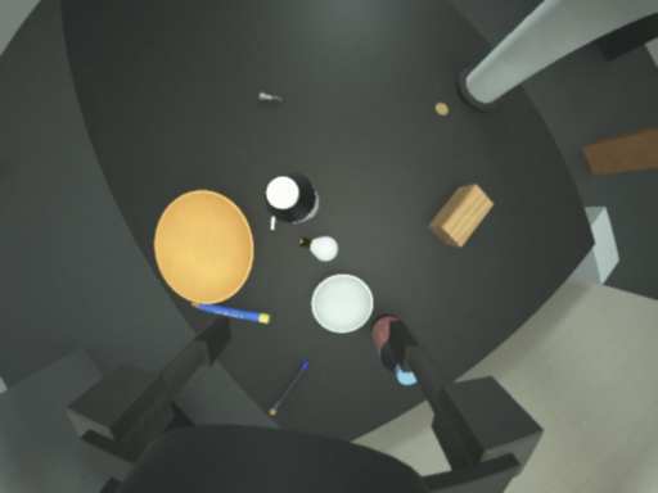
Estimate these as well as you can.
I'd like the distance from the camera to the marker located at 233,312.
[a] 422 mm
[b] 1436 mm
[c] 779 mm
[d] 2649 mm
a
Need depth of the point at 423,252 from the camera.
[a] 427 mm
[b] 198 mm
a
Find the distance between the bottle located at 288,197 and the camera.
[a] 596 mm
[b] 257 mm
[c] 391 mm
b
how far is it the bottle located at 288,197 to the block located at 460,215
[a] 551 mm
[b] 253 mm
b
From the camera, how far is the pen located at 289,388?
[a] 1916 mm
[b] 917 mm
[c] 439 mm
c
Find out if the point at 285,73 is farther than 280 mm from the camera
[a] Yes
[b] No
a
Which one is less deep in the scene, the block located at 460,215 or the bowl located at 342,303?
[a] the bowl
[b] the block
b
